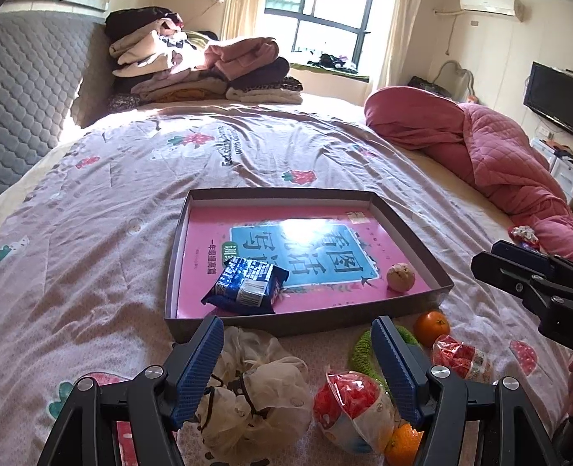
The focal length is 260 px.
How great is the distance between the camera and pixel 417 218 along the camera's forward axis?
0.422 metres

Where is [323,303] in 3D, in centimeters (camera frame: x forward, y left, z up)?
(25.2, -3.7, -7.1)

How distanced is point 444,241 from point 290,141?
1.452 ft

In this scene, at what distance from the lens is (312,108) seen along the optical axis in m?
1.115

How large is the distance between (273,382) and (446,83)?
3796 millimetres

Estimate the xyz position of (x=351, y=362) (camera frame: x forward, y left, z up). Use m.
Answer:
(0.191, -0.053, -0.107)

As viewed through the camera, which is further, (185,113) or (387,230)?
(185,113)

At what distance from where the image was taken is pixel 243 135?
25.06 inches

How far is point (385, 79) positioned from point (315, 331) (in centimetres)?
308.5

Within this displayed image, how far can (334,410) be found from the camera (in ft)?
0.428

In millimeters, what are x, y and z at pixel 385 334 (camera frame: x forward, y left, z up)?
(95, -41, -42)

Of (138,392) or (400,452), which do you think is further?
(400,452)

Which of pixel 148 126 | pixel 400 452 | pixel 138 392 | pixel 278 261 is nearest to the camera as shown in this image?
pixel 138 392

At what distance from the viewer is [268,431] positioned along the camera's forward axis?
131 millimetres

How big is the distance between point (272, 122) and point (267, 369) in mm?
763

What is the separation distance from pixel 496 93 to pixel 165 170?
301.1 cm

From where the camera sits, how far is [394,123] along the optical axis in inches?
32.59

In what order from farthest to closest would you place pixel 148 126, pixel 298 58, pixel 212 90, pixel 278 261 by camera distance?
pixel 298 58, pixel 212 90, pixel 148 126, pixel 278 261

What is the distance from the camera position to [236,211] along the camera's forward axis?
37.3cm

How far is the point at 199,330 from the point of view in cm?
9.8

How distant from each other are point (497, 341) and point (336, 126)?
0.801 meters

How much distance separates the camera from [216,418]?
11.9cm

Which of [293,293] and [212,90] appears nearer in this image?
[293,293]
